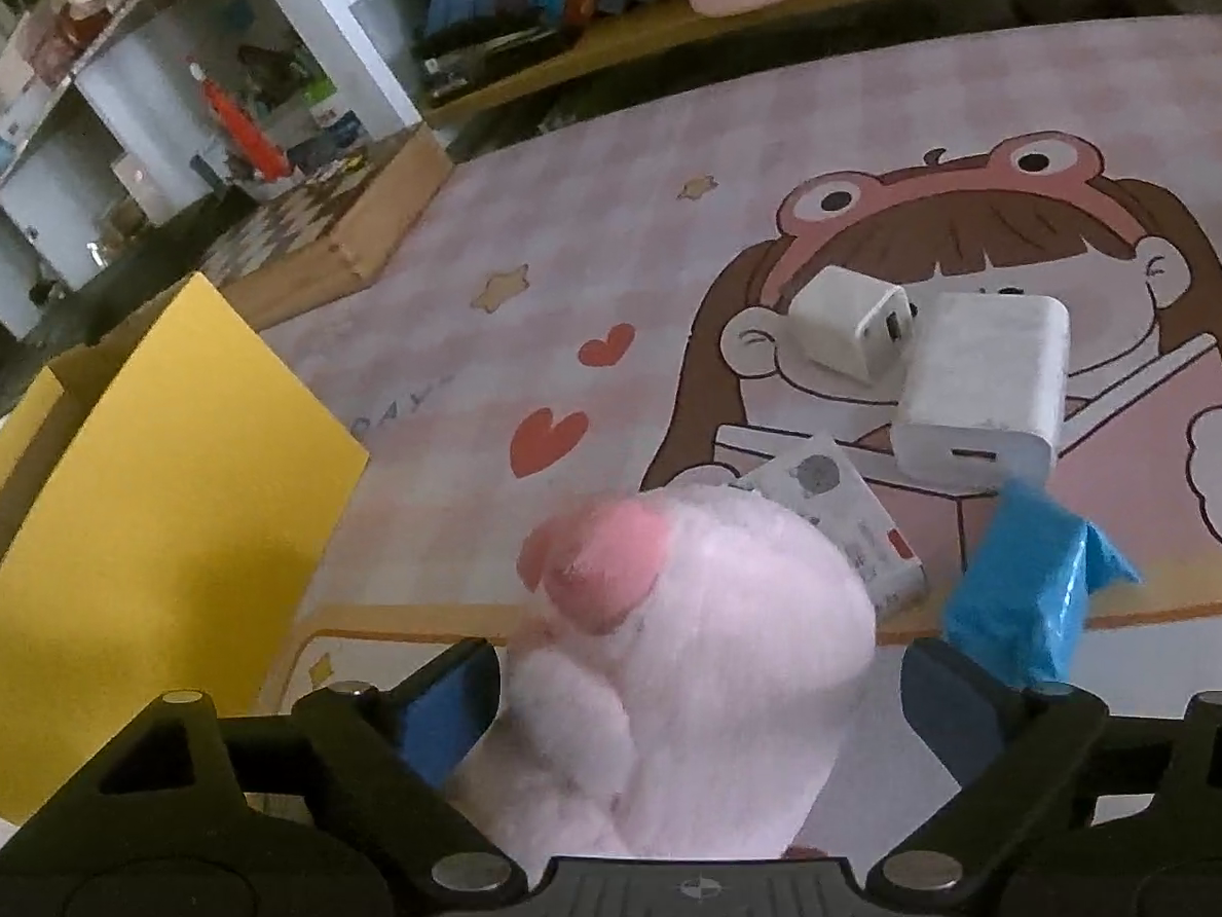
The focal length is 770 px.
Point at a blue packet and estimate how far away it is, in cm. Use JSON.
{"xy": [1017, 615], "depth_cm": 14.9}
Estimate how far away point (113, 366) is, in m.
0.314
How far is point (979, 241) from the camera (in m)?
0.261
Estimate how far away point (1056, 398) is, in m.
0.181
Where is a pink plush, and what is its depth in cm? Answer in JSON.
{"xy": [692, 647], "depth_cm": 10.6}
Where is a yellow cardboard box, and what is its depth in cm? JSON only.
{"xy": [133, 545], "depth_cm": 21.7}
